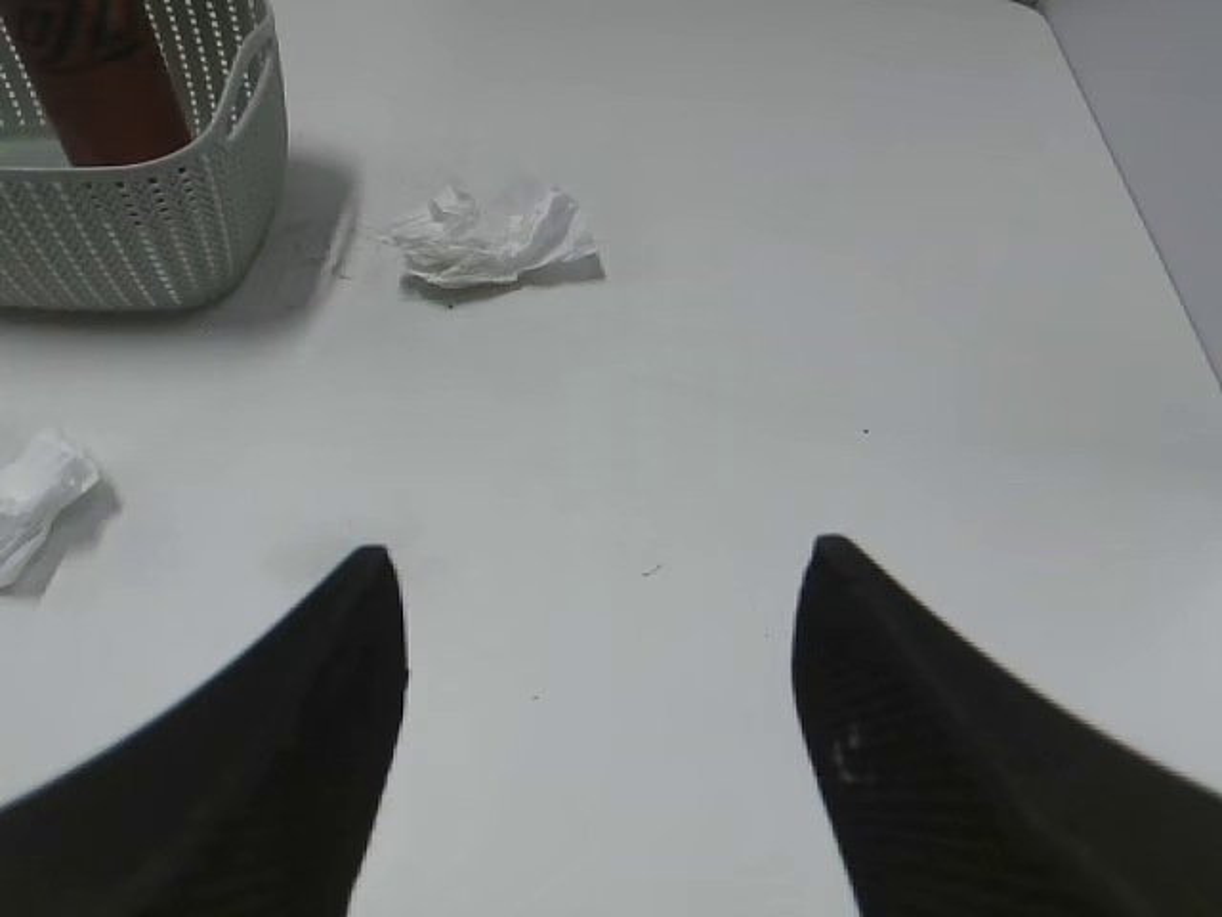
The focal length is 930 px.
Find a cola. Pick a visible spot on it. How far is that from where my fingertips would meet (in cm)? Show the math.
Where the fingertips would meet: at (606, 620), depth ≈ 12.1 cm
Cola: at (105, 75), depth ≈ 37.8 cm
Ahead = object depth - fingertip depth = 37.8 - 12.1 = 25.7 cm
Right of the fingertips ≈ -20.3 cm
Down from the fingertips ≈ -16.5 cm
Distance = √(ahead² + right² + down²) = √(25.7² + (-20.3)² + (-16.5)²) = 36.7 cm
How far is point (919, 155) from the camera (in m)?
0.526
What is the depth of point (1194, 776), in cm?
31.7
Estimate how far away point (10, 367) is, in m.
0.415
